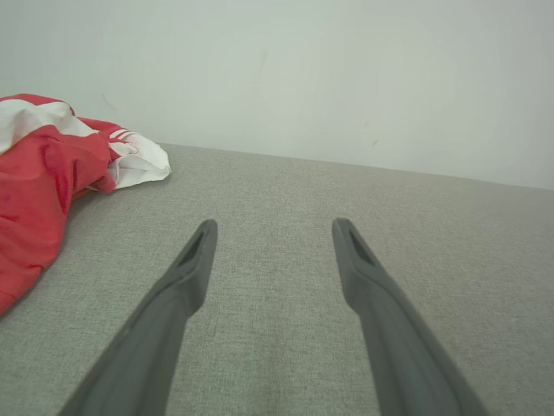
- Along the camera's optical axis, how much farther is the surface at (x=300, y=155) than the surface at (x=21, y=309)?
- 498 mm
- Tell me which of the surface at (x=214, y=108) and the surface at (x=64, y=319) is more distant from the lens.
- the surface at (x=214, y=108)
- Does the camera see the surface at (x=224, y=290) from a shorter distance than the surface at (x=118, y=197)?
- yes
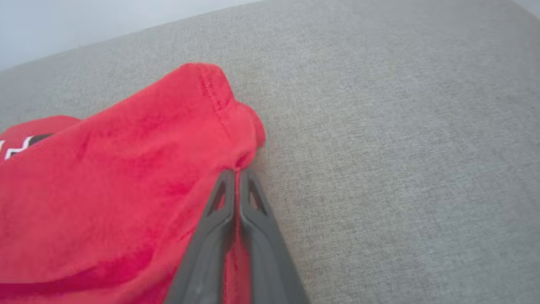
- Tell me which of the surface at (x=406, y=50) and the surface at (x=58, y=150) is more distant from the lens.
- the surface at (x=406, y=50)
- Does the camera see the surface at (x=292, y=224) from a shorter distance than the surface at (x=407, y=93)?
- yes
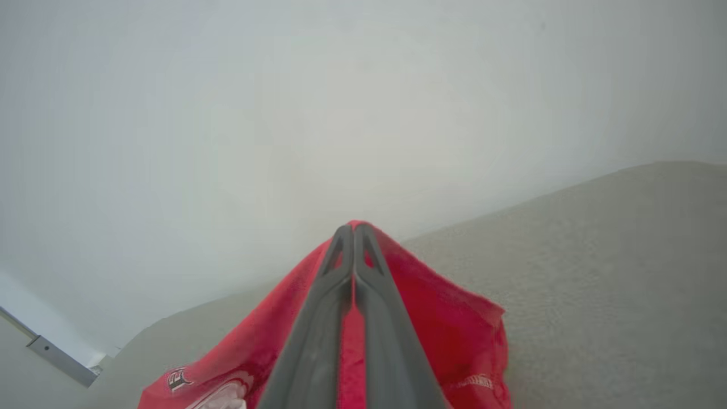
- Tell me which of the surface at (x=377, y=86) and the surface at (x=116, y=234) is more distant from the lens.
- the surface at (x=116, y=234)
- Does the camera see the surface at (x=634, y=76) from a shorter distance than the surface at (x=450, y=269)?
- no
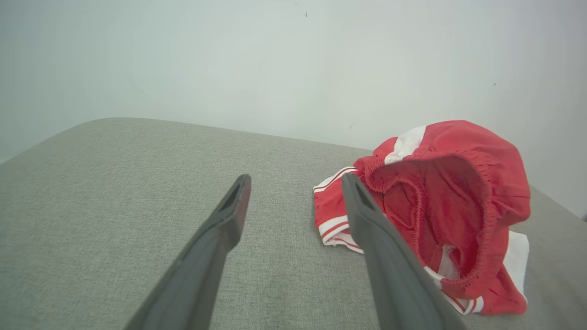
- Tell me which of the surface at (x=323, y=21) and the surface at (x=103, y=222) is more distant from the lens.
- the surface at (x=323, y=21)
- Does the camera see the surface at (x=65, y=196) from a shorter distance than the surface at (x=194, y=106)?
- yes
